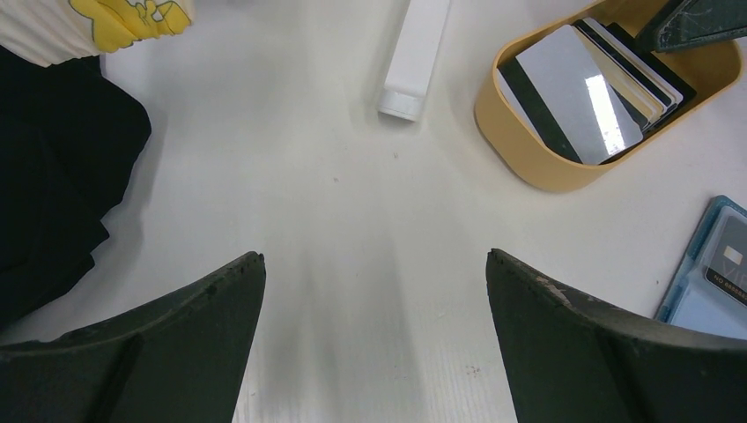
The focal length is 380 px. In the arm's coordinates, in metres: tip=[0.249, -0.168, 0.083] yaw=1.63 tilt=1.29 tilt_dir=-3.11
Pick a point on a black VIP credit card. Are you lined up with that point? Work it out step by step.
Black VIP credit card: pixel (727, 266)
Where the gripper would land if it went straight down: (362, 296)
Gap right in the picture ≈ 0.229 m
Gap up in the picture ≈ 0.020 m
Picture right, in the arm's axes = (cos(yaw), sin(yaw)) = (cos(1.63), sin(1.63)) = (-0.059, 0.998)
Picture up, in the arm's axes = (-sin(yaw), cos(yaw)) = (-0.998, -0.059)
Move = gap right · picture right + gap up · picture up = 0.229 · (-0.059, 0.998) + 0.020 · (-0.998, -0.059) = (-0.033, 0.227) m
Goal = tip + move = (0.249, -0.168) + (-0.033, 0.227) = (0.216, 0.059) m
Distance to move = √((-0.033)² + 0.227²) = 0.229 m
Lined up (within 0.02 m)? 0.229 ≥ 0.02, so no
